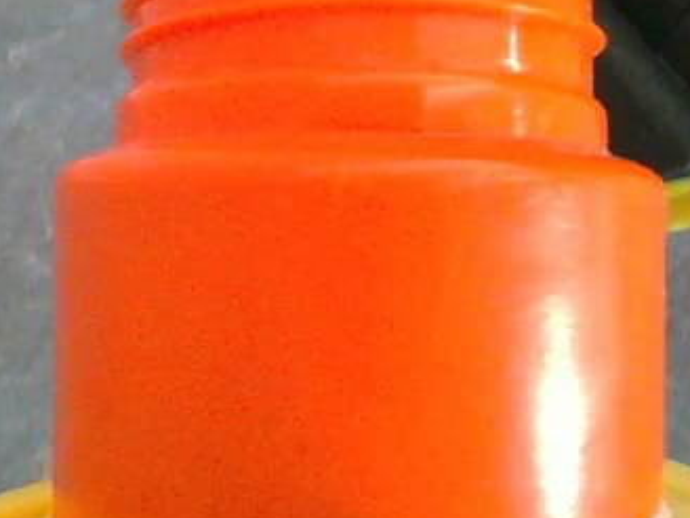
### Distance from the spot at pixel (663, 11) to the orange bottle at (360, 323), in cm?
9.5

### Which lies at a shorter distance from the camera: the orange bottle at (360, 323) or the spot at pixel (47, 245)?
orange bottle at (360, 323)

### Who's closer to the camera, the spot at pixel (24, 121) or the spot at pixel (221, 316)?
spot at pixel (221, 316)

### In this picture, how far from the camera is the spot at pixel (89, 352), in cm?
6.1

